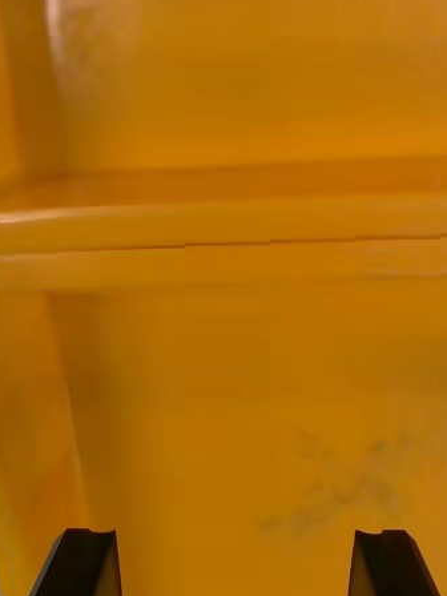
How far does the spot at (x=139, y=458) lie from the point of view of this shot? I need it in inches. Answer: 11.3 in.
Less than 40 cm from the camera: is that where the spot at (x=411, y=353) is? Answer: Yes.
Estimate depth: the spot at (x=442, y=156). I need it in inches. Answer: 8.8 in.
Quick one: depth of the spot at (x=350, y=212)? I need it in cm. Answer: 17.2 cm.
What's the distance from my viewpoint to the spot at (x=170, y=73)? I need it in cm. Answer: 22.1 cm.
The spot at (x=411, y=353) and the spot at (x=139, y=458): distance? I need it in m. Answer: 0.154 m.
